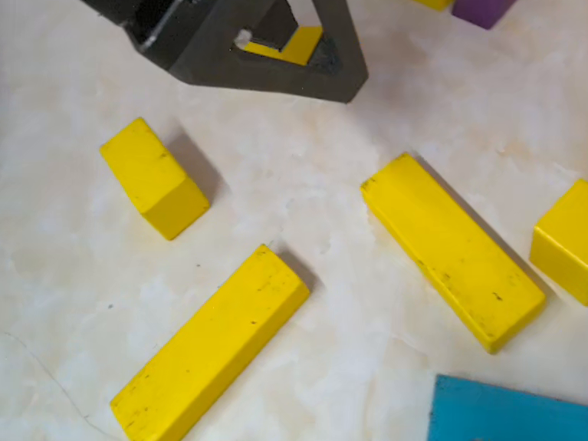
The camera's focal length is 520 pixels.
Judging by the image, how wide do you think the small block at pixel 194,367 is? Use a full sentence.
A grasp on the small block at pixel 194,367 requires a jaw opening of about 3.2 centimetres.
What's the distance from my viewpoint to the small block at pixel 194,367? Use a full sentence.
The small block at pixel 194,367 is at a depth of 21.8 centimetres.
